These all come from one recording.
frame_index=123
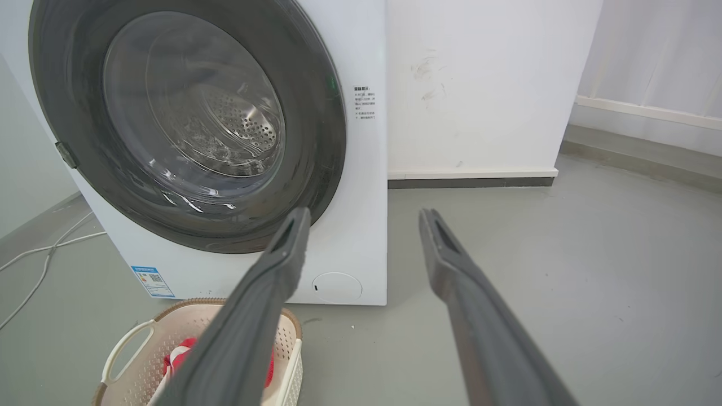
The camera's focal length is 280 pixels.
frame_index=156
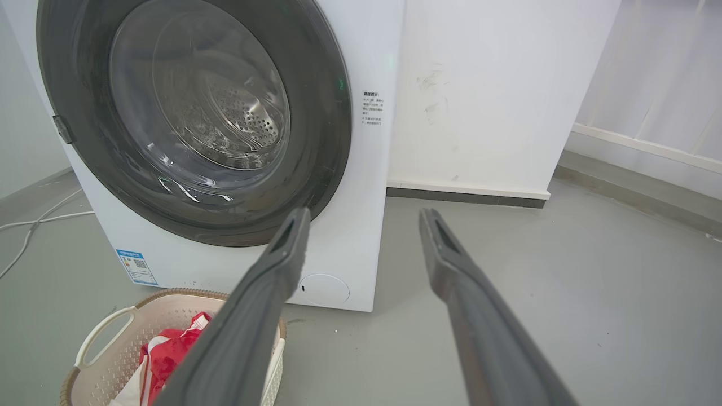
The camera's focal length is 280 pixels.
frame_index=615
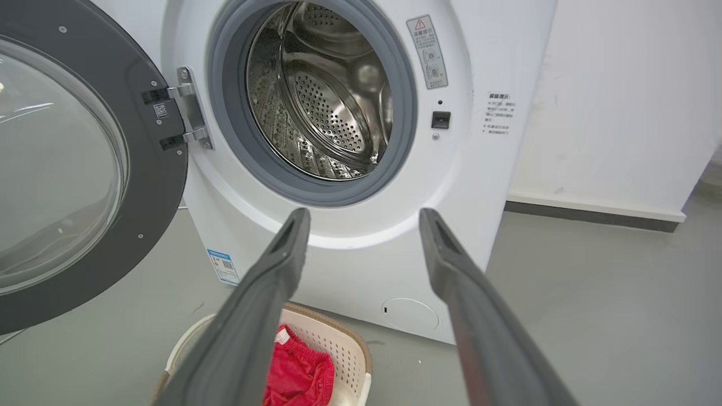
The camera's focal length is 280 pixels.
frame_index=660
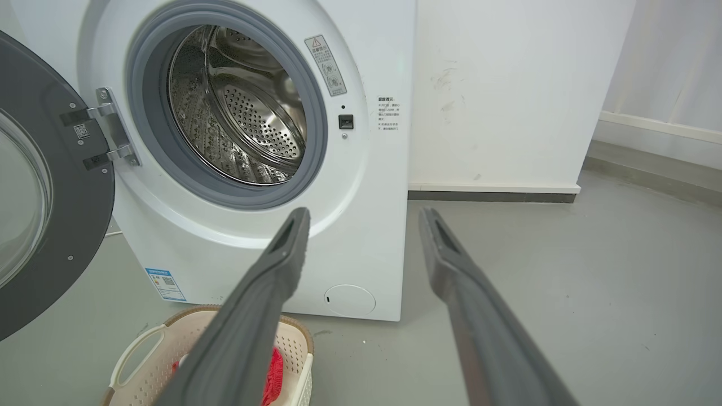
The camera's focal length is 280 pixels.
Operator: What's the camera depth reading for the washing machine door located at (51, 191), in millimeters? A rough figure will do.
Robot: The picture puts the washing machine door located at (51, 191) at a depth of 399 millimeters.
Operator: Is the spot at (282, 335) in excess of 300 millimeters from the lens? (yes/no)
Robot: Yes
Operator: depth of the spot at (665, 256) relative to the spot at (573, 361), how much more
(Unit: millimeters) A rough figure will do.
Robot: The depth offset of the spot at (665, 256) relative to the spot at (573, 361) is 235 millimeters.
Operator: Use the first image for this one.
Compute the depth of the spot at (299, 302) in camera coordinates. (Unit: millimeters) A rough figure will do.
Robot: From where the picture was taken, the spot at (299, 302) is about 684 millimeters away.
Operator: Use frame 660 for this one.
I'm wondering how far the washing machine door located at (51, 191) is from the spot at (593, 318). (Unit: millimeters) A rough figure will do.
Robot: The washing machine door located at (51, 191) lies at a distance from the spot at (593, 318) of about 1096 millimeters.
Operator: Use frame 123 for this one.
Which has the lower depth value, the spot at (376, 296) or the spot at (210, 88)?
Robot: Of the spot at (376, 296) and the spot at (210, 88), the camera is closer to the spot at (210, 88).
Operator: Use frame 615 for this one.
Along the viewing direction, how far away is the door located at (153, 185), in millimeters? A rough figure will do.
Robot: The camera is separated from the door located at (153, 185) by 442 millimeters.
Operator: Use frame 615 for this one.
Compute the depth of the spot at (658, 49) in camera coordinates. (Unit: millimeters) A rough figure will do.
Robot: The camera sees the spot at (658, 49) at a depth of 667 millimeters.
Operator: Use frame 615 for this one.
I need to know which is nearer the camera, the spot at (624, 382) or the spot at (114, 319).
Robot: Of the spot at (624, 382) and the spot at (114, 319), the lower depth value goes to the spot at (624, 382).
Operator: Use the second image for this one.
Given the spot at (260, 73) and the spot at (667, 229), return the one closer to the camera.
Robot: Looking at the spot at (260, 73) and the spot at (667, 229), the camera sits closer to the spot at (260, 73).
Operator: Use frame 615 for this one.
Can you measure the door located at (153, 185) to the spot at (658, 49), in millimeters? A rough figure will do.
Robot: The direct distance between the door located at (153, 185) and the spot at (658, 49) works out to 1182 millimeters.
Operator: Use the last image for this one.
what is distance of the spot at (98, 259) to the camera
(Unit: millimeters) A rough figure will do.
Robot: The spot at (98, 259) sits 914 millimeters from the camera.
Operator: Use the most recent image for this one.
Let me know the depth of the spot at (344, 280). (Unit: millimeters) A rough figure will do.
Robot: The spot at (344, 280) is at a depth of 585 millimeters.
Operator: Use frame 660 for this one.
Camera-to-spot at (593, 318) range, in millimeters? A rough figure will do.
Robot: In camera coordinates, the spot at (593, 318) has a depth of 647 millimeters.
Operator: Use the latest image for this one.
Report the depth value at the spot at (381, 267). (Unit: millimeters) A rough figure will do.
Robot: The spot at (381, 267) sits 553 millimeters from the camera.
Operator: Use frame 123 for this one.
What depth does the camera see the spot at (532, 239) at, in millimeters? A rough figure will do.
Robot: The scene depth at the spot at (532, 239) is 864 millimeters.
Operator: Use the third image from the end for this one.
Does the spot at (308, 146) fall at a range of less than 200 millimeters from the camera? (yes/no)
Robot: No
